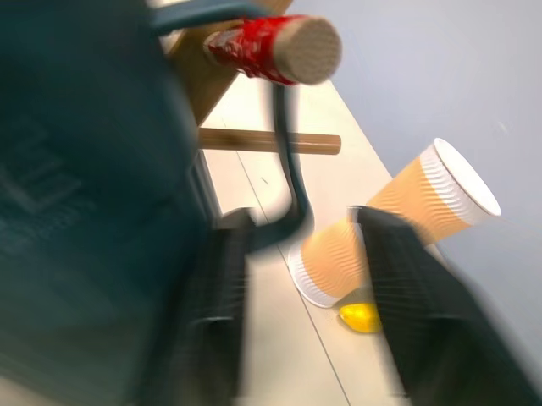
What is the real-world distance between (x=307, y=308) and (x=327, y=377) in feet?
0.197

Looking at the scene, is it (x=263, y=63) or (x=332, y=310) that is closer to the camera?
(x=263, y=63)

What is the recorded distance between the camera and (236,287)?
6.3 cm

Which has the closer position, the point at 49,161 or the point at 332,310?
the point at 49,161

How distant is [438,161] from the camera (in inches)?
9.17

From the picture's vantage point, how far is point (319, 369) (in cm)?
27.9

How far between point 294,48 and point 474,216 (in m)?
0.225

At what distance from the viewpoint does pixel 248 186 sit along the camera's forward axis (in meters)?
0.365

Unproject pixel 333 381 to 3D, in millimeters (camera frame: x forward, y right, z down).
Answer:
(280, 56, 152)

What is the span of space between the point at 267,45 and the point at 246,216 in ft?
0.134

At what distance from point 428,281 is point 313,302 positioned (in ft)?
0.862

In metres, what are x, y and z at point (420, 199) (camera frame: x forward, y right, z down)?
(0.244, 0.113, -0.003)

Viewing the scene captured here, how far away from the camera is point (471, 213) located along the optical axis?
0.230 meters

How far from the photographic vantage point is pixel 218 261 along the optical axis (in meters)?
0.069

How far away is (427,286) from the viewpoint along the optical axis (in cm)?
6.3

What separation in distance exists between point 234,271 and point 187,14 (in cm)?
5.4

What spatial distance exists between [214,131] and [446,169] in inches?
6.94

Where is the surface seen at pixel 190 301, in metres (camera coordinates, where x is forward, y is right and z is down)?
(0.061, -0.014, 0.018)

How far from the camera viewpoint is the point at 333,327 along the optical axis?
318 millimetres

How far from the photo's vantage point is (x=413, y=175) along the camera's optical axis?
0.247 m
